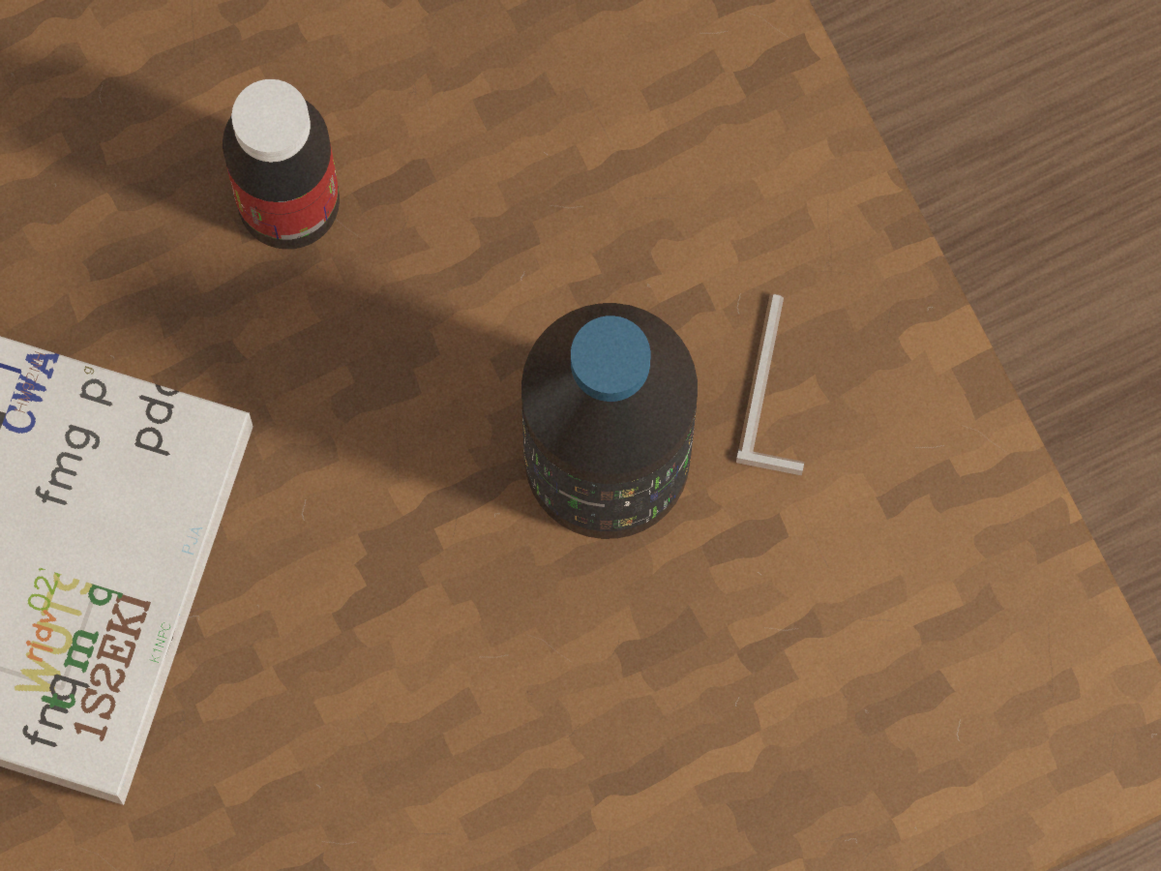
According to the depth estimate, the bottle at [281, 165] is 1.77 m from the camera.
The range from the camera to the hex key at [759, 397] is 1.84 m.
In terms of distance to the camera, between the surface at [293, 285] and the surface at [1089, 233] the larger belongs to the surface at [1089, 233].
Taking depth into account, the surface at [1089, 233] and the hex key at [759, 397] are 1.04 m apart.
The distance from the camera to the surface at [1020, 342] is 2.83 m.
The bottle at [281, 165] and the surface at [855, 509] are 0.28 m apart.
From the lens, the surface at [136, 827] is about 1.81 m away.
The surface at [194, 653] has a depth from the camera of 1.82 m.
